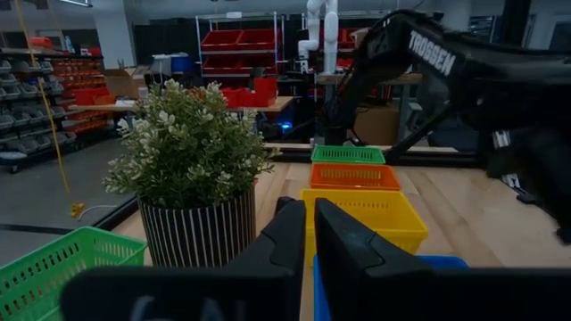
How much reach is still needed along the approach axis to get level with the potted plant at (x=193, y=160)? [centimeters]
16.2cm.
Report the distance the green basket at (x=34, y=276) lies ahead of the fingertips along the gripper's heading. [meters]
0.165m.
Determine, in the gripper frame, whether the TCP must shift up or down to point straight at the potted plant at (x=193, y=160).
Down.
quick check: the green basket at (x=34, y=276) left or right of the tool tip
Left.
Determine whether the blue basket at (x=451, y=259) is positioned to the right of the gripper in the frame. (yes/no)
Yes.
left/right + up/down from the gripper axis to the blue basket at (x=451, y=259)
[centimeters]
Right by 15.2cm and down by 13.3cm.
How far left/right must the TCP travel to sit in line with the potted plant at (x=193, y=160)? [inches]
Left by 4.0in.
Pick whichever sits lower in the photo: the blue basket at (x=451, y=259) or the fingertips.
The blue basket at (x=451, y=259).
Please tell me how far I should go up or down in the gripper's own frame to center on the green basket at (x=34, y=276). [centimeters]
Down by 17.8cm.
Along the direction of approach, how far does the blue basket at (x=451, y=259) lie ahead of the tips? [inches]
5.5in.
